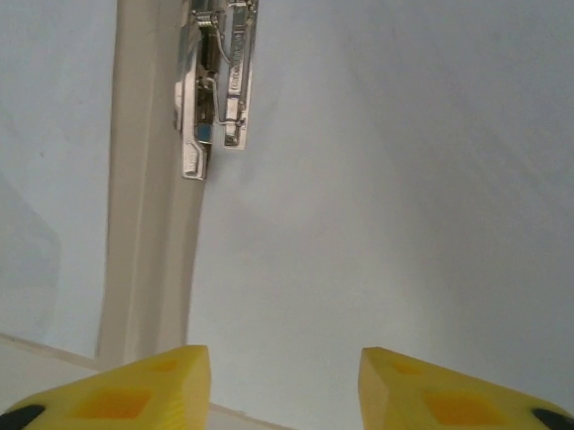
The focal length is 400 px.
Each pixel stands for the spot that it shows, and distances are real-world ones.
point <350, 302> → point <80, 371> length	14.8 cm
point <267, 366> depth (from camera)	17.2 cm
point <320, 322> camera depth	16.6 cm
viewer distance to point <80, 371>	20.3 cm
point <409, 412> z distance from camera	6.3 cm
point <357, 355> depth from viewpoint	16.1 cm
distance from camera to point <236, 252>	17.5 cm
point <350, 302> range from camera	16.2 cm
